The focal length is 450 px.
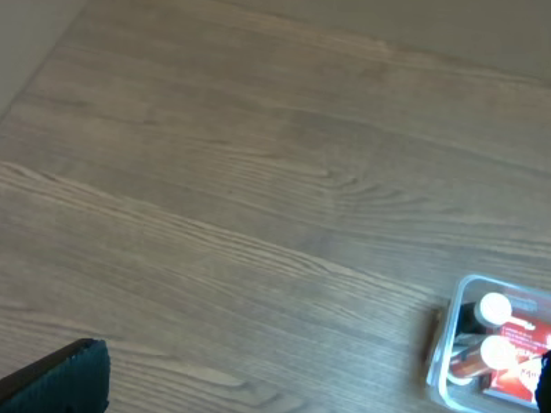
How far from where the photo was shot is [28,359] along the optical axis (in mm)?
531

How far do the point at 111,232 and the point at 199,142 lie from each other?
166 mm

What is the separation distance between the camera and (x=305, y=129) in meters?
0.636

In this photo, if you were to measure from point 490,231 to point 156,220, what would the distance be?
16.91 inches

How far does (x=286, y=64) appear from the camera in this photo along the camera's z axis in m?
0.688

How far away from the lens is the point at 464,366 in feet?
1.351

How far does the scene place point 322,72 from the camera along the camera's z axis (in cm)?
67.7

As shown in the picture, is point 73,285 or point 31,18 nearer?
point 73,285

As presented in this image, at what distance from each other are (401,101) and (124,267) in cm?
44.0

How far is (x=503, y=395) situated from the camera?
44.7cm

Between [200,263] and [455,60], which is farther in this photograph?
[455,60]

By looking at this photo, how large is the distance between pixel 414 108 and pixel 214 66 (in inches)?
12.10

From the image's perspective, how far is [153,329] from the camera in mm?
534

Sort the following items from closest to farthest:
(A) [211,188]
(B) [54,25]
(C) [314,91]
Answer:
(A) [211,188]
(C) [314,91]
(B) [54,25]

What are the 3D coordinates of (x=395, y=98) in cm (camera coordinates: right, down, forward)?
(17.8, -15.9, 64.8)

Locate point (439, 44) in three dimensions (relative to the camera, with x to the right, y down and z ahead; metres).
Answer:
(0.251, -0.247, 0.661)

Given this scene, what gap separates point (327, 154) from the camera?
2.024ft

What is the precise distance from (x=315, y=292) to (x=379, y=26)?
419mm

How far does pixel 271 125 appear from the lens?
2.109ft

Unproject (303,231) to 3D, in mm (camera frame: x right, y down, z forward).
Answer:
(36, 32, 572)

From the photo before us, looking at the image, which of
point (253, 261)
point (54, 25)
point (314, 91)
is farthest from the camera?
point (54, 25)

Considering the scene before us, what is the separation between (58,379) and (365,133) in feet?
1.918

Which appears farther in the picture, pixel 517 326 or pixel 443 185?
pixel 443 185
